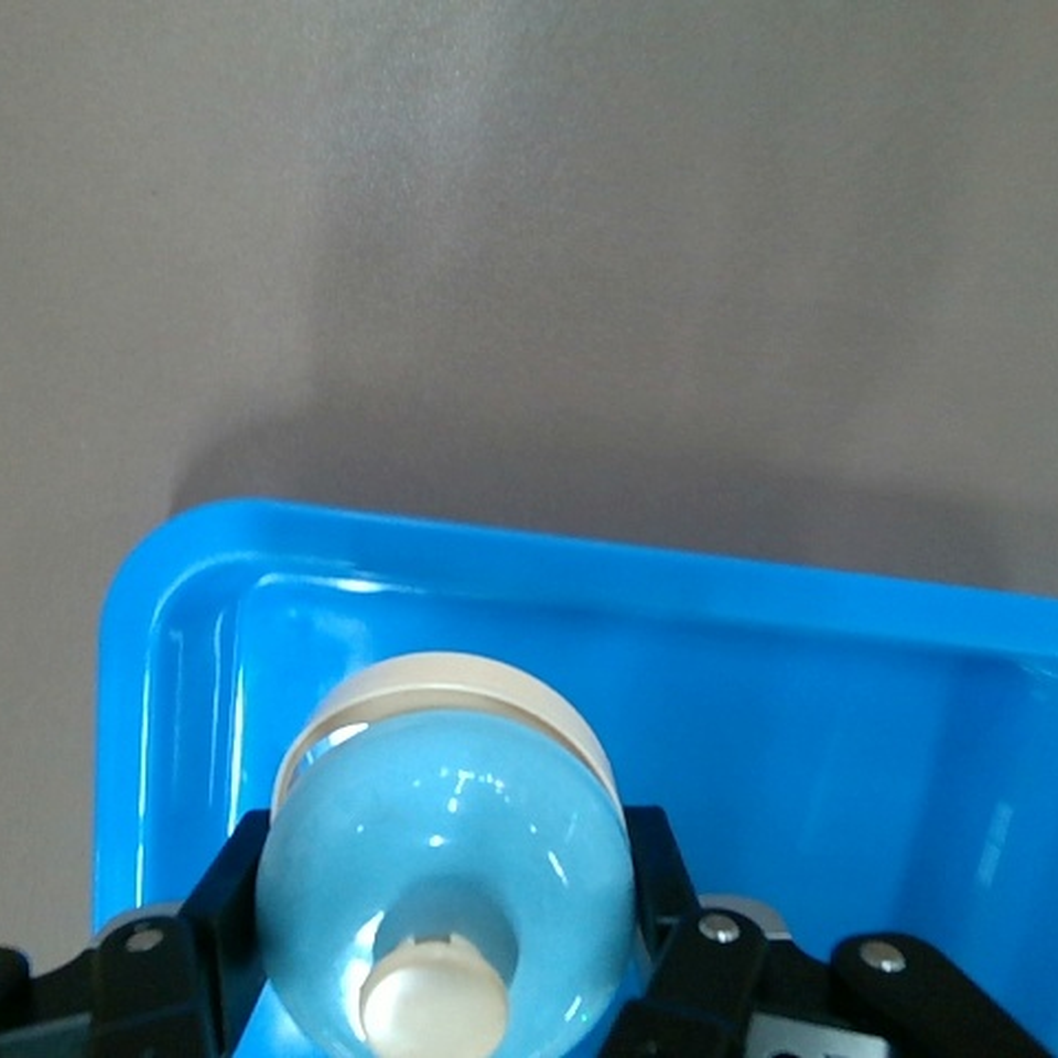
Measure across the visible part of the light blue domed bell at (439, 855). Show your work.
True size ≈ 5.4 cm
Edges: (263, 855), (631, 855)
Size in pixels = 631 - 263 = 368 px
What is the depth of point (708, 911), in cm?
11.6
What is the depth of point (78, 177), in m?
0.199
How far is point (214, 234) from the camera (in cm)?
20.3
